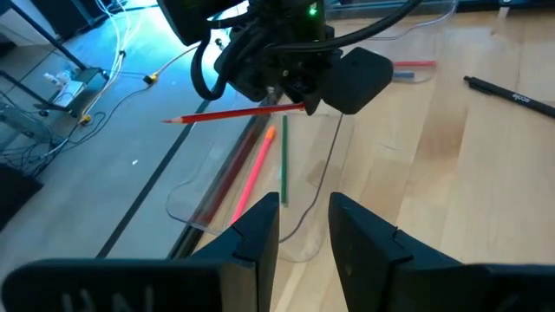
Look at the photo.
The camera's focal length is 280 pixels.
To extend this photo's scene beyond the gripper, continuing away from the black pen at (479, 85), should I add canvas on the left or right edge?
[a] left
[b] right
a
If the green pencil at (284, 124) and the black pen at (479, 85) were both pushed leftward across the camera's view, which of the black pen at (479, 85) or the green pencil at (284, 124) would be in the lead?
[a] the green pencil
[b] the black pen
a
